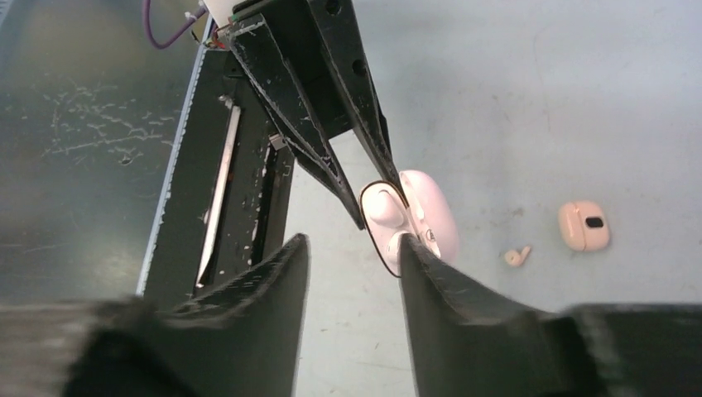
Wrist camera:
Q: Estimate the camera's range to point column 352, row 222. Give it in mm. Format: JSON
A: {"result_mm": 414}
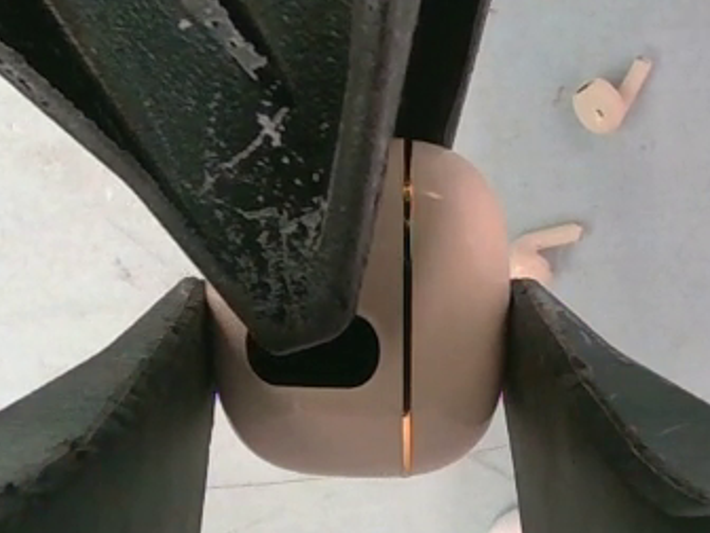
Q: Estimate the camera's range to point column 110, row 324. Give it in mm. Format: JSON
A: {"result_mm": 290}
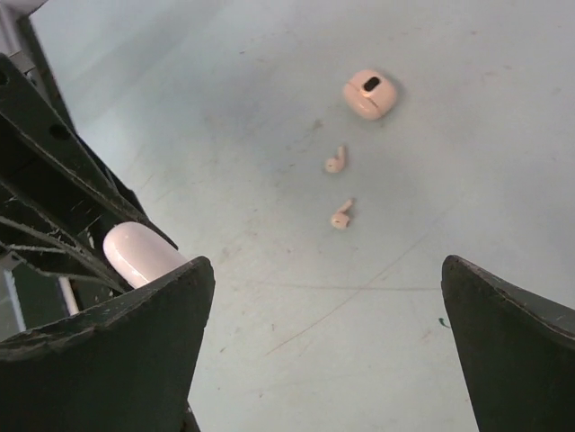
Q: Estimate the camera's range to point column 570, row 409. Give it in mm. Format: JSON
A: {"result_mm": 64}
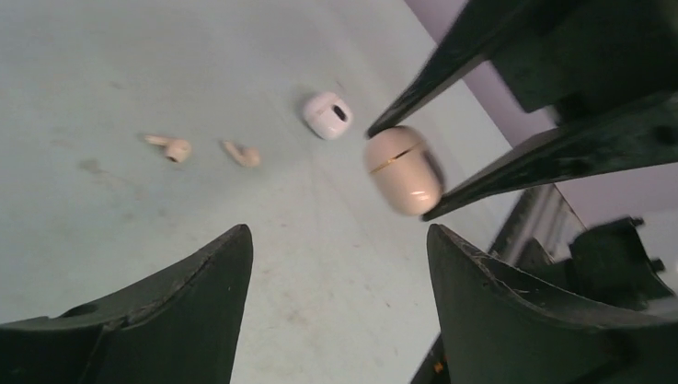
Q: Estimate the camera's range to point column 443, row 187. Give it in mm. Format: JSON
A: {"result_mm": 197}
